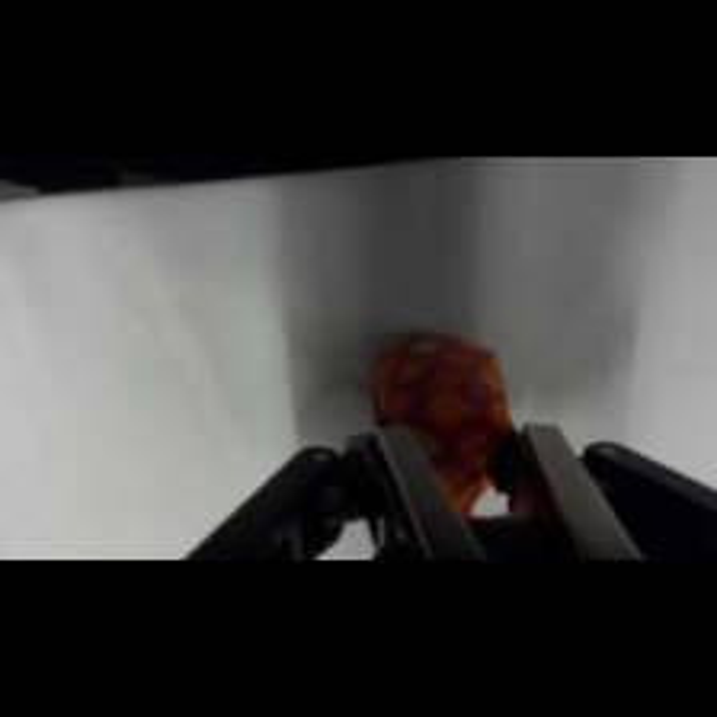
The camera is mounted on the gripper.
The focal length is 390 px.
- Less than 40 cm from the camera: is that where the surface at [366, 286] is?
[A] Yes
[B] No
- A
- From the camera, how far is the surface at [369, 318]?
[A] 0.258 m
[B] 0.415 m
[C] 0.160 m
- C
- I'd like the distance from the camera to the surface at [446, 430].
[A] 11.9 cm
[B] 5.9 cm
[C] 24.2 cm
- A
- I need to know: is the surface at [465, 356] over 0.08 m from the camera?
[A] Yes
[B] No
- A
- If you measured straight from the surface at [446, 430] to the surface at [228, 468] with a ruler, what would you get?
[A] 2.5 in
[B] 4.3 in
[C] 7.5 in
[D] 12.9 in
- B
